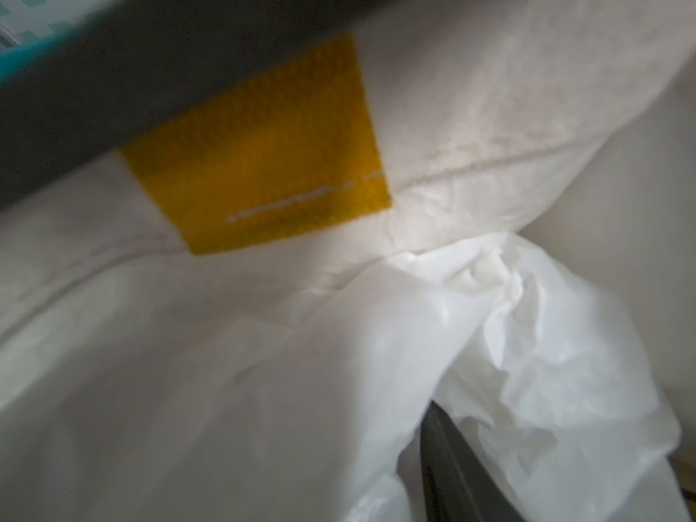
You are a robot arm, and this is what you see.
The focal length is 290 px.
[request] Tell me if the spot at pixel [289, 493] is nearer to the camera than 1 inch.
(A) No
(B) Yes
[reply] A
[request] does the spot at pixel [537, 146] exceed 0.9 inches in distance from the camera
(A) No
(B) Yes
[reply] B
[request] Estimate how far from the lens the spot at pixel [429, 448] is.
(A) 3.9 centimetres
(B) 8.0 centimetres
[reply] B
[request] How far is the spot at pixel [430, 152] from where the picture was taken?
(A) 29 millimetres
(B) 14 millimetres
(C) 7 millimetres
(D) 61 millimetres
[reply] D
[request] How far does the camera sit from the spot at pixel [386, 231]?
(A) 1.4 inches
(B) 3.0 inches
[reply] B
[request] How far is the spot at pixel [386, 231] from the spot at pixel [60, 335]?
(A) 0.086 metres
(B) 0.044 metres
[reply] A
